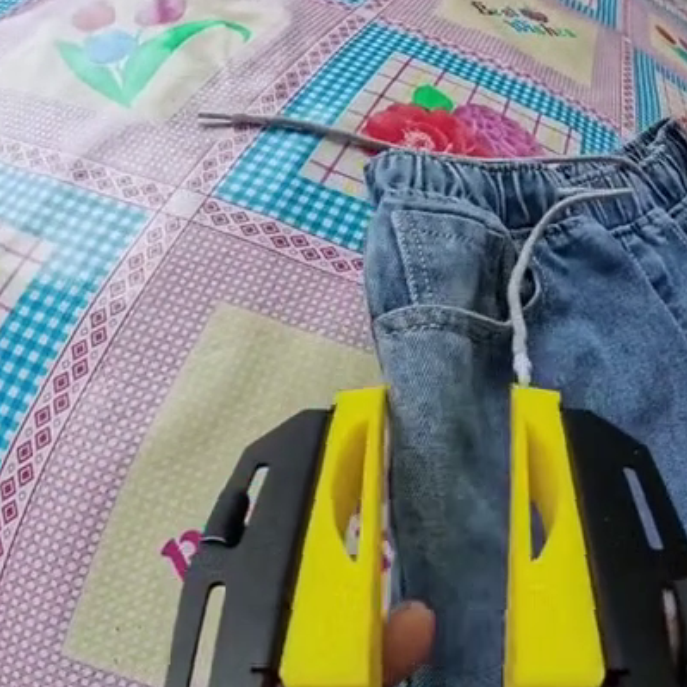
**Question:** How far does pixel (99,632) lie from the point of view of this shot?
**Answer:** 16.7 centimeters

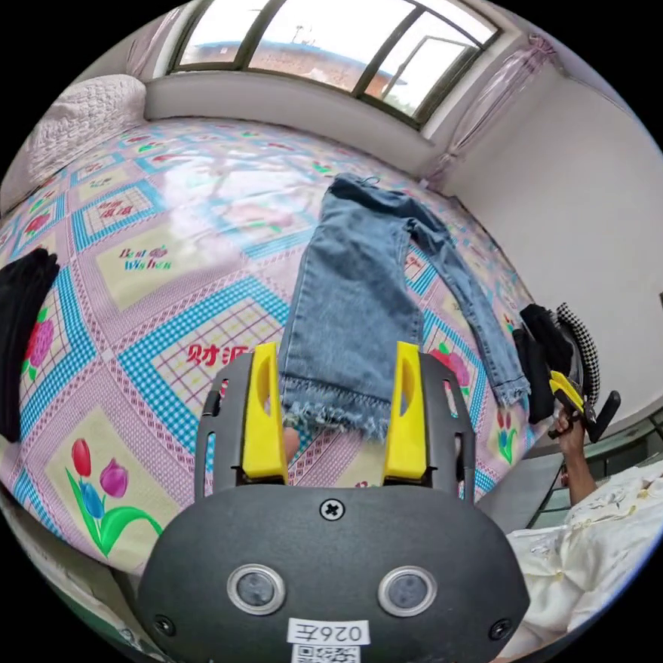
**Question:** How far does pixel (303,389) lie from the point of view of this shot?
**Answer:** 27.0 centimeters

